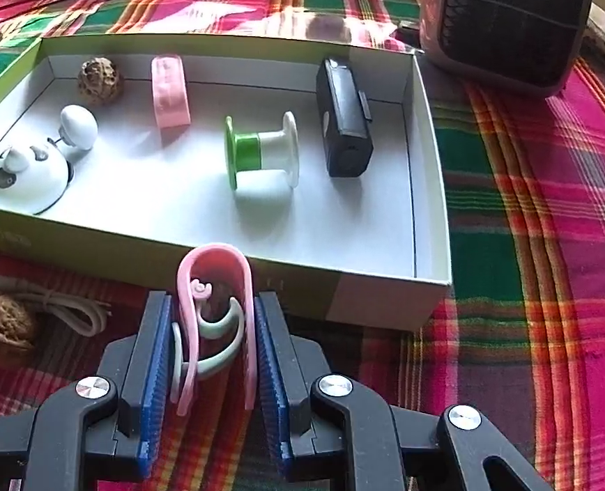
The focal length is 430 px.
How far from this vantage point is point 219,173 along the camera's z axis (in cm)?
20.2

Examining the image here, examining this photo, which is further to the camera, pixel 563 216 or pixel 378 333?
pixel 563 216

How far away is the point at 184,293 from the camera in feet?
0.39

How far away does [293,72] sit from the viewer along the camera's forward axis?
234mm

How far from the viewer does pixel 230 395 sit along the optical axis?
5.66 inches

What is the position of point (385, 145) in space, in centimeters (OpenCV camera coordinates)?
(4.5, -5.1, 22.0)

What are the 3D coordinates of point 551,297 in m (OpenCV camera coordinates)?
(0.117, 0.026, 0.176)

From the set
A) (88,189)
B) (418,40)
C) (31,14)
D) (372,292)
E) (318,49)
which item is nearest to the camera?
(372,292)

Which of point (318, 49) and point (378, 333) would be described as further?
point (318, 49)

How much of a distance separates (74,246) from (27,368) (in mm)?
54

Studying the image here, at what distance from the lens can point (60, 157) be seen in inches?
7.20

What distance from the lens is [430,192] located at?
17.4 cm

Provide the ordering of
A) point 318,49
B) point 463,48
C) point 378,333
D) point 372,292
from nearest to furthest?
point 372,292 → point 378,333 → point 318,49 → point 463,48

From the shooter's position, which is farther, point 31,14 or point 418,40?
point 31,14

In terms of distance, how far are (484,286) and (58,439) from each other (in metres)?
0.17

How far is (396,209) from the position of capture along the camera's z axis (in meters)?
0.20

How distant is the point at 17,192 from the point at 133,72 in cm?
11.7

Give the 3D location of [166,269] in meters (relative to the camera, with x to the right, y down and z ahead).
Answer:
(-0.048, 0.009, 0.148)

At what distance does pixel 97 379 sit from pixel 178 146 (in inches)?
6.20

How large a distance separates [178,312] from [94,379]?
0.138 feet

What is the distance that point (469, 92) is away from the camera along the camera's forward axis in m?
0.26

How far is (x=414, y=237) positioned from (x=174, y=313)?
0.11 metres

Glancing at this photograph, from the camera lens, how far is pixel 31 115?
0.22 meters
